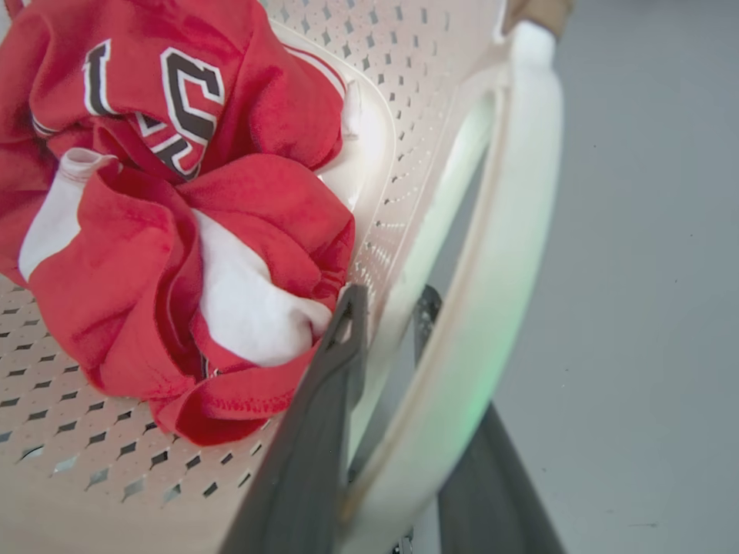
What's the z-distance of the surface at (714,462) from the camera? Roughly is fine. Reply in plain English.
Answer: The surface at (714,462) is at a depth of 29 cm.
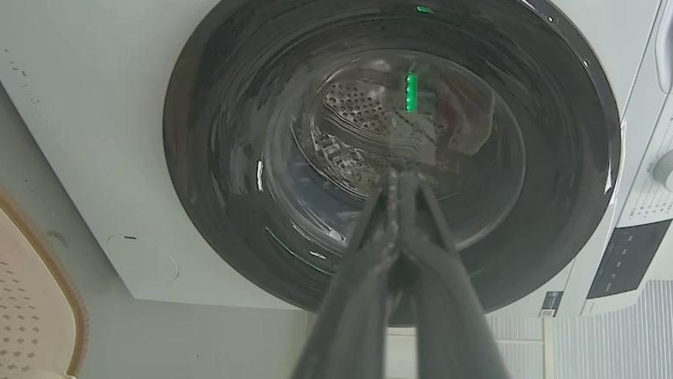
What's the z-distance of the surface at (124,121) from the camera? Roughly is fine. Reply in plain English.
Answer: The surface at (124,121) is at a depth of 54 cm.
